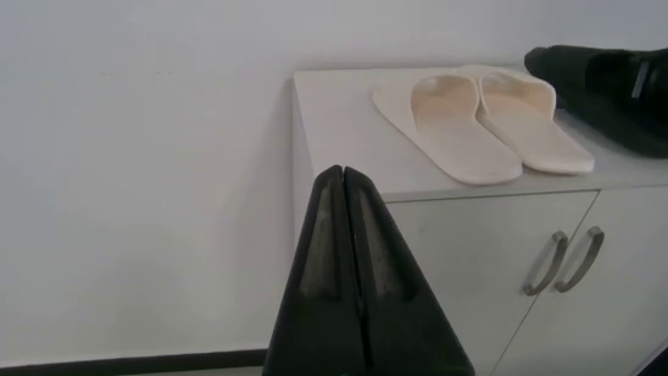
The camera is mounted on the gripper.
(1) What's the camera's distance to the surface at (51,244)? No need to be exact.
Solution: roughly 50 cm
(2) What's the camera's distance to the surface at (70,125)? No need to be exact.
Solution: roughly 42 cm
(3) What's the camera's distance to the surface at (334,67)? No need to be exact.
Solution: roughly 45 cm
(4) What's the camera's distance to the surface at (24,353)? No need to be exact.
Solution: roughly 61 cm
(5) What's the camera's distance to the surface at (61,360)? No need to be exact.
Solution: roughly 63 cm
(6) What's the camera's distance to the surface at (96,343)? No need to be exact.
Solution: roughly 63 cm
